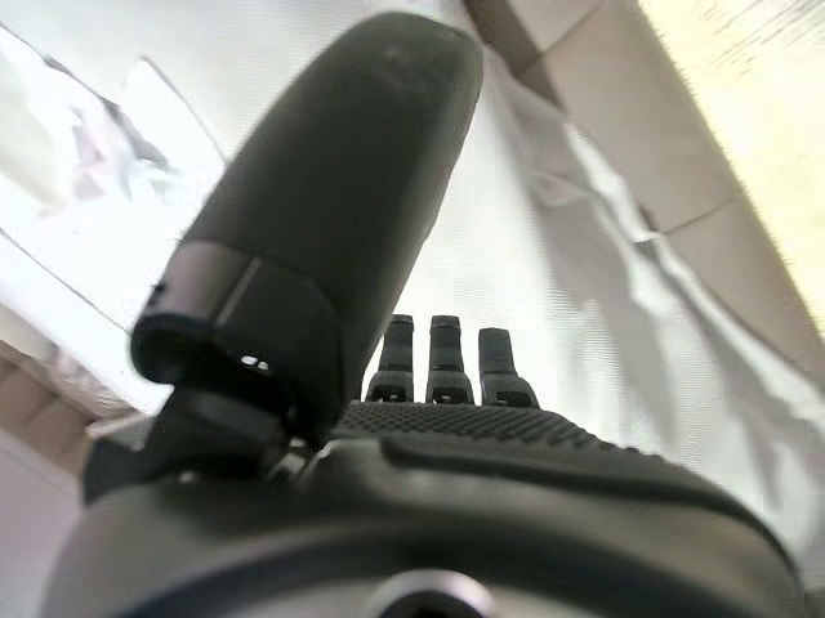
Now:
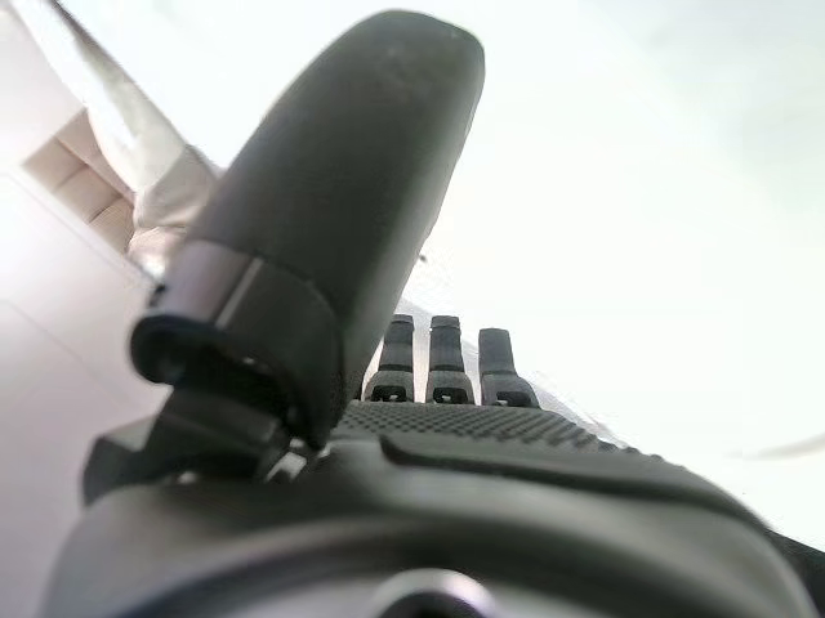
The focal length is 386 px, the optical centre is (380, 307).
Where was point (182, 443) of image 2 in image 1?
on the gripper
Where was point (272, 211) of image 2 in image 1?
on the gripper
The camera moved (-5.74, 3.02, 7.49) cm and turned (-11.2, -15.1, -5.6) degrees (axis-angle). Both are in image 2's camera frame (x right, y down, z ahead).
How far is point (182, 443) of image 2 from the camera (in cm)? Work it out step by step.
Same point in image 1: it moves with the camera, so can't triangulate
Estimated depth ≈ 4.9 cm
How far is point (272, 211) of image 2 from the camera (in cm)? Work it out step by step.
Same point in image 1: it moves with the camera, so can't triangulate
Estimated depth ≈ 5.3 cm
